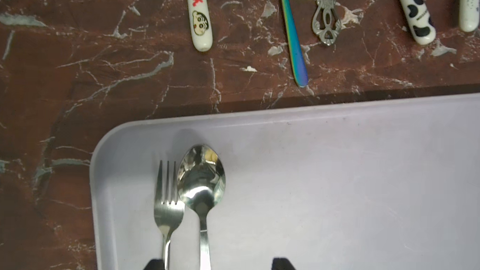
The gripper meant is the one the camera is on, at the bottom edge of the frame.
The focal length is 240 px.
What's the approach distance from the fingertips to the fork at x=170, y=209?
About 7.9 centimetres along the axis.
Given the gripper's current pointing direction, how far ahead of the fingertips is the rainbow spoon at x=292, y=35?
Around 14.7 centimetres forward.
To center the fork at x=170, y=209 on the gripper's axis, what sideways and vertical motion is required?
In the gripper's frame, pointing the fingers straight at the fork at x=170, y=209 calls for a shift of 3.8 centimetres to the left and 4.6 centimetres down.
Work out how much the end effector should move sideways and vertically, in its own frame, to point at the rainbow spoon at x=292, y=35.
To center the rainbow spoon at x=292, y=35 on the tool axis, the gripper moves 6.2 centimetres to the right and 6.7 centimetres up.
